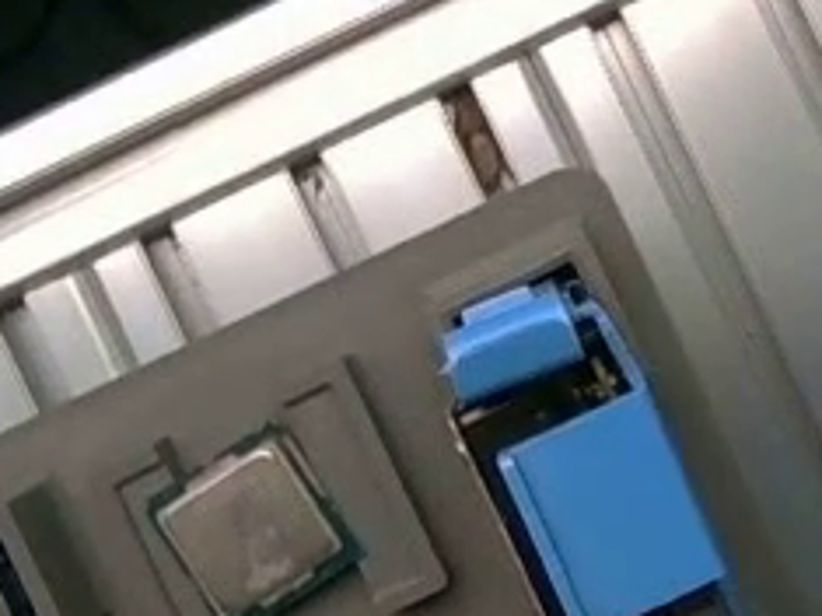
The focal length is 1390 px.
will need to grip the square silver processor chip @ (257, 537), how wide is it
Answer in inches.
~1.4 inches
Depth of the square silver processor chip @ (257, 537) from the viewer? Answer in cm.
~31.4 centimeters
